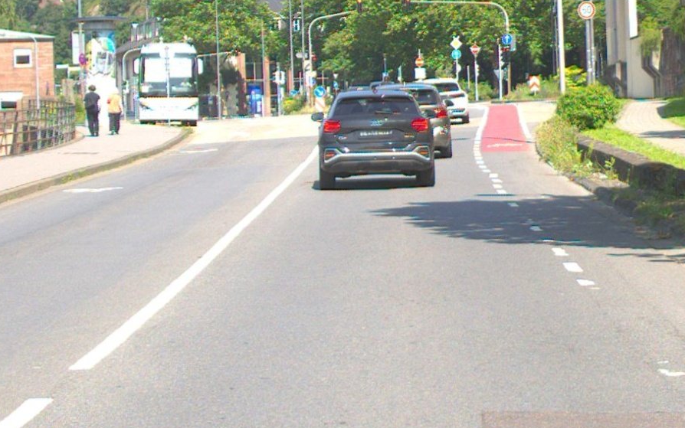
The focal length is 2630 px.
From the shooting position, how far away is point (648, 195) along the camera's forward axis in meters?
32.9

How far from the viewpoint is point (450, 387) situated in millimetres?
13480

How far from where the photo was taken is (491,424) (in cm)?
1195

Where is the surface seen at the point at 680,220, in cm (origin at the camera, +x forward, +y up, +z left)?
(2825, -7, -364)

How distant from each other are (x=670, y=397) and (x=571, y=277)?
8.32 metres

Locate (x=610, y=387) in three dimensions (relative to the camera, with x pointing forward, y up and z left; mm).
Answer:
(13557, -894, -1383)

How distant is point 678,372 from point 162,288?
23.8 ft

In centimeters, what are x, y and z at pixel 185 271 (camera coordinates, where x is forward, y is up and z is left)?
(2286, -50, 136)

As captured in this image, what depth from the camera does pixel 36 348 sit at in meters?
16.3

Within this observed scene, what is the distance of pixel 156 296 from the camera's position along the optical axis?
20261mm

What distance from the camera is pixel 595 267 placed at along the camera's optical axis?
73.7 feet

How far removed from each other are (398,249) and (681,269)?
402 cm

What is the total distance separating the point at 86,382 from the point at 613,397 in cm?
298

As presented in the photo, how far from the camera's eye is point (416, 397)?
13079 mm

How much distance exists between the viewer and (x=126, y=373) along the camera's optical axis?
1465cm

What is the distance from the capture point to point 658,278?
21.1m

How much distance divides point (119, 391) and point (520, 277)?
799 centimetres
